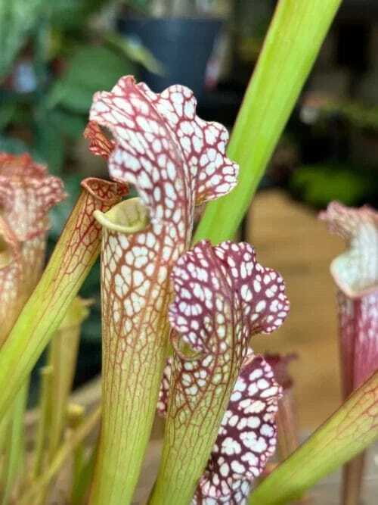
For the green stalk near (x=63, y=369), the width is 14 mm.
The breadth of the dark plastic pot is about 153 mm.
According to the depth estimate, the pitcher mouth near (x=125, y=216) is 482 mm from the camera.
